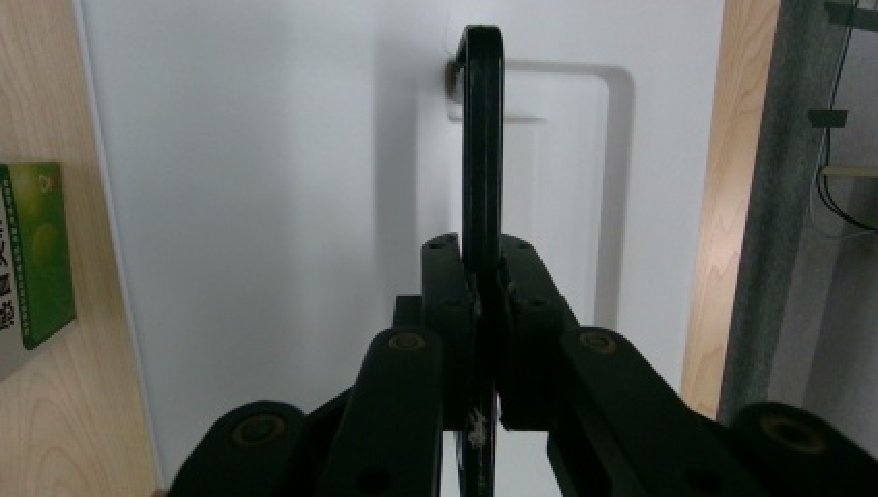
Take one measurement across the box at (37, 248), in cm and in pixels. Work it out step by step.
Physical size: about 8.4 cm
Edge pixels: (37, 162), (37, 351)
Size in pixels = 351 - 162 = 189 px
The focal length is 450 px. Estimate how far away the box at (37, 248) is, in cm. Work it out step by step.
Depth = focal length * physical size / size in pixels = 450 * 8.4 / 189 = 20.0 cm
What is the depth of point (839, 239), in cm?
124.1
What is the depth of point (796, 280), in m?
1.231
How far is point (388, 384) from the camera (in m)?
0.063
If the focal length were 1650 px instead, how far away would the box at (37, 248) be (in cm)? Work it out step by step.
Depth = focal length * physical size / size in pixels = 1650 * 8.4 / 189 = 73.3 cm
